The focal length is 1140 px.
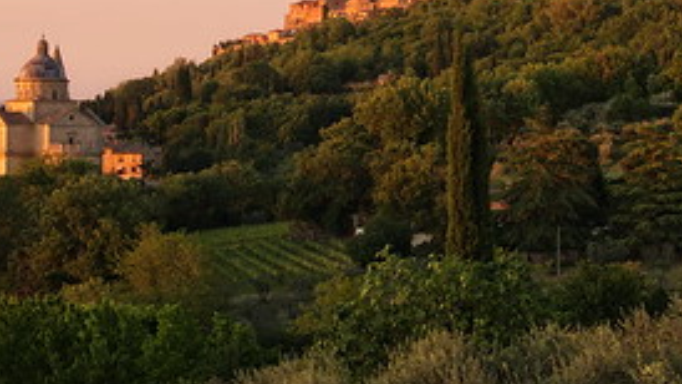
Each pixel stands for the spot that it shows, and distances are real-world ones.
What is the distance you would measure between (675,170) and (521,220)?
5715mm

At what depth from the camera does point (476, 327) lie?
1762 centimetres

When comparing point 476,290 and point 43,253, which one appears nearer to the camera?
point 476,290

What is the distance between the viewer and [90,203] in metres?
44.5

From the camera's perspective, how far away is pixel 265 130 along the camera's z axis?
7999 cm

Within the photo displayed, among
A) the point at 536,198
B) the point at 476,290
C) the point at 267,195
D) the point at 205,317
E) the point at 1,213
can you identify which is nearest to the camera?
the point at 476,290

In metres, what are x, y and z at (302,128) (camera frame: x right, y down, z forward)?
(-2.53, -4.30, 77.65)

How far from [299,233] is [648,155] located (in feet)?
58.6

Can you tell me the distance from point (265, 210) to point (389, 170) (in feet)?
33.0

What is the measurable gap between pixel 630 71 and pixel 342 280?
5023cm

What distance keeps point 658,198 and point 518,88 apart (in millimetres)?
25815

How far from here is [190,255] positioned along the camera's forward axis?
35607 mm

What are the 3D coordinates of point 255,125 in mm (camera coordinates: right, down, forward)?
(-5895, -4648, 80869)

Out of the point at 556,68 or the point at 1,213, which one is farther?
the point at 556,68

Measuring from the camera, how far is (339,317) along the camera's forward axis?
63.1 feet

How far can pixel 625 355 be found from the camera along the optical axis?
11334 millimetres

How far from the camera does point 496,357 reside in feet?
42.7

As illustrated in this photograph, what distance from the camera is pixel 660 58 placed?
249 feet

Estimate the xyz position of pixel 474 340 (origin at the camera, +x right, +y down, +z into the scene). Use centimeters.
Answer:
(178, 196, 1531)

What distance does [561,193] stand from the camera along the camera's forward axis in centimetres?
4007

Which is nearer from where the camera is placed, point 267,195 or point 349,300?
point 349,300

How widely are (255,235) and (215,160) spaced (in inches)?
880

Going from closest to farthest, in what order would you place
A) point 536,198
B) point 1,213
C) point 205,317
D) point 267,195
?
point 205,317 → point 536,198 → point 1,213 → point 267,195
